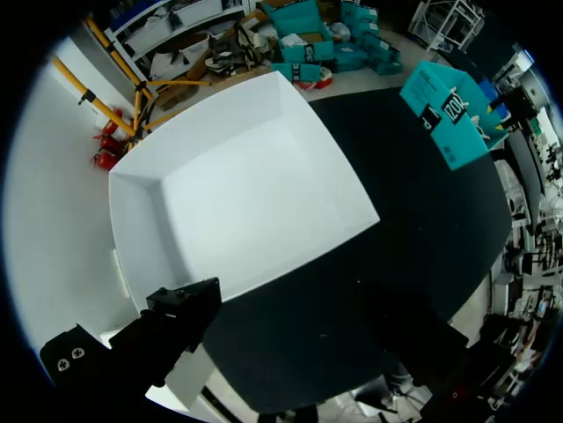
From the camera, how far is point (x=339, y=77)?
124.2 cm
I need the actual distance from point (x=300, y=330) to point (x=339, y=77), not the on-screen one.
176.1 cm
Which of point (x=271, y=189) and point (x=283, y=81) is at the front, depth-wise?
point (x=283, y=81)
